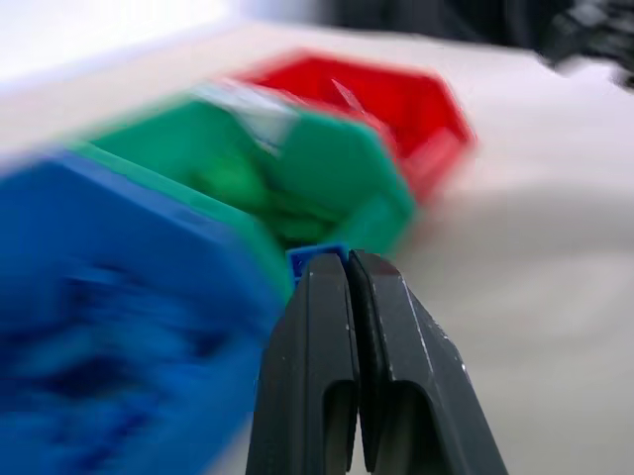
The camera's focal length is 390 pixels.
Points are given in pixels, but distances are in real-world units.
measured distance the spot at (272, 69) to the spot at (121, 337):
257 mm
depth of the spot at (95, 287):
221 mm
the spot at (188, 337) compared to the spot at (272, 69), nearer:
the spot at (188, 337)
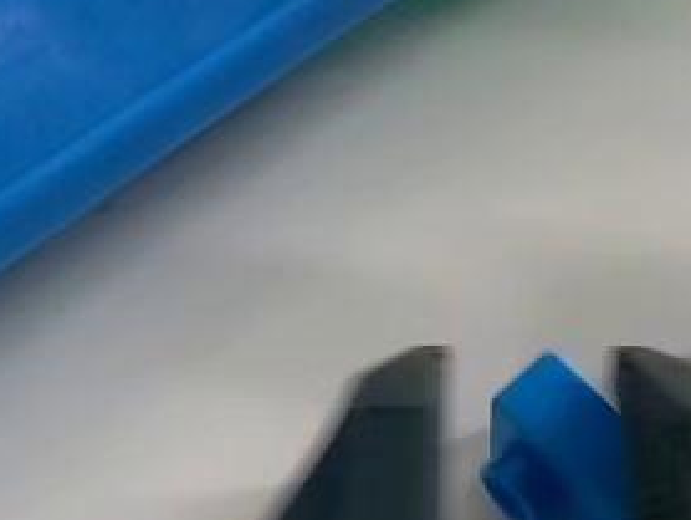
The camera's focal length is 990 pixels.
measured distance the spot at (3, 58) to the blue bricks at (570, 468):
72 mm
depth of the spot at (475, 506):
111 mm
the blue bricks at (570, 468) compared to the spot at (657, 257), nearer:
the blue bricks at (570, 468)
